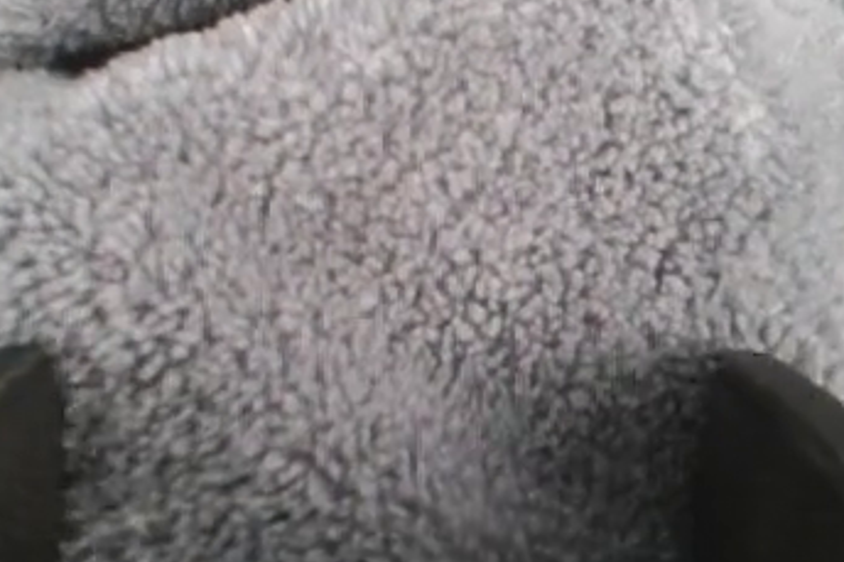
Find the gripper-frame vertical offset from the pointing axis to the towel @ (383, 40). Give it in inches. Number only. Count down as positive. -1.7
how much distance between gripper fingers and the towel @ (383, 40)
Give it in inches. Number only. 1.8
